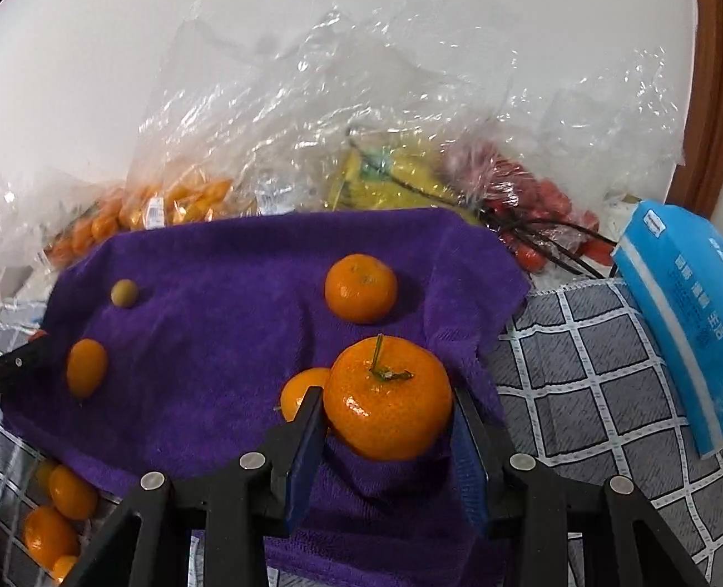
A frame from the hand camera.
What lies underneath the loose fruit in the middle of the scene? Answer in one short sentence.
The fruit is on a purple cloth.
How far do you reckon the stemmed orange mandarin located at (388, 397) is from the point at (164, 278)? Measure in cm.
About 24.6 centimetres apart.
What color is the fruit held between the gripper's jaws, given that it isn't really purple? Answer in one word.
Orange
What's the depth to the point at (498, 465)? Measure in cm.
I'd estimate 7.1 centimetres.
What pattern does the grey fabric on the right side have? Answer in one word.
Checkered
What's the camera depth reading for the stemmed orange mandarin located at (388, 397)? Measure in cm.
It's about 9.9 centimetres away.
